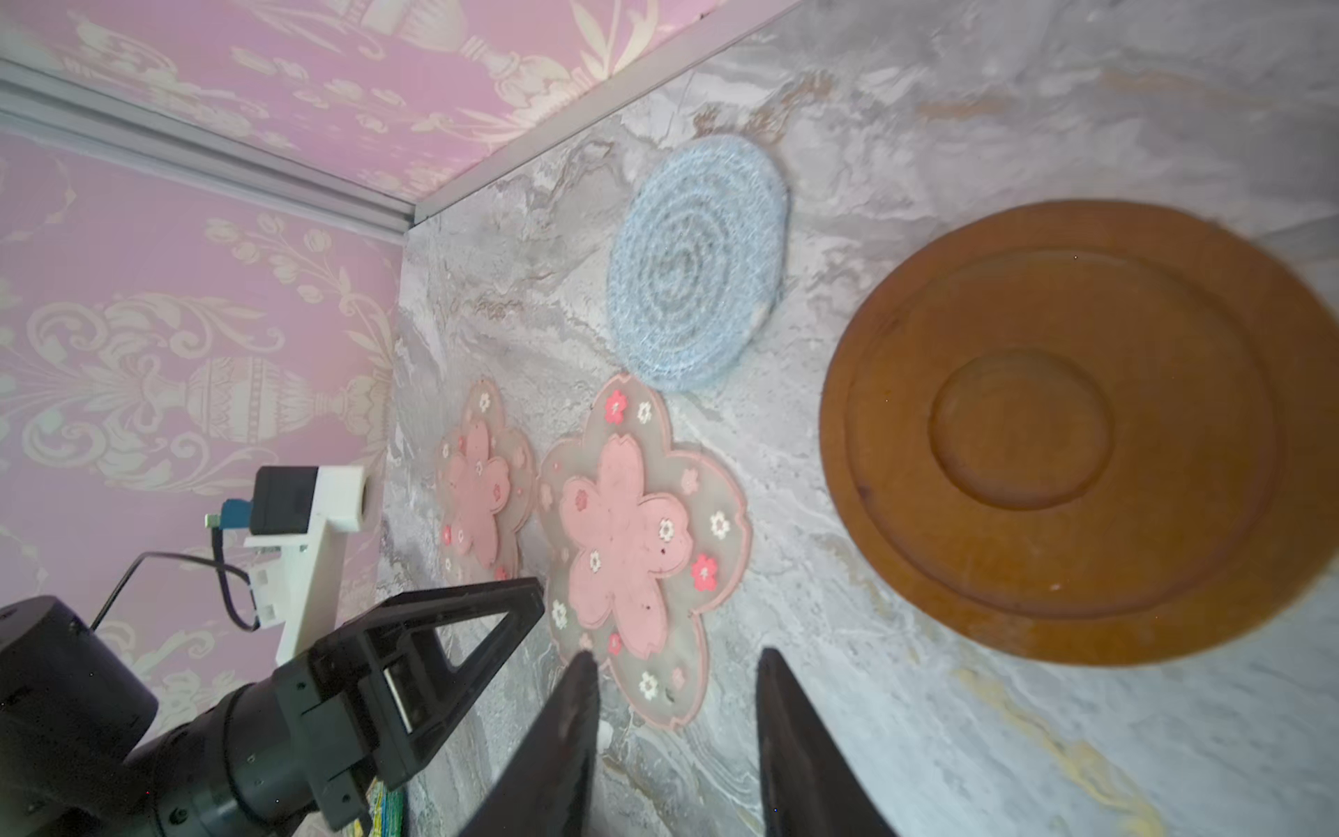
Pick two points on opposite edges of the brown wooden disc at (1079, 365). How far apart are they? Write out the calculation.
Real span ~ 10.7 cm
Edges: (1079, 201), (1079, 662)
Span in the image = 662 - 201 = 461 px
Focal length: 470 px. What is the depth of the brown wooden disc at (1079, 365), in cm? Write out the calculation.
Distance from the camera = focal length * real span / span in the image = 470 * 10.7 / 461 = 10.9 cm
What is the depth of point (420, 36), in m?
0.281
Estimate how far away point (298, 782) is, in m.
0.198
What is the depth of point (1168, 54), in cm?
11.6
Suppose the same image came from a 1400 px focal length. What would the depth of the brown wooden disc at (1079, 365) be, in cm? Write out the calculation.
Distance from the camera = focal length * real span / span in the image = 1400 * 10.7 / 461 = 32.5 cm
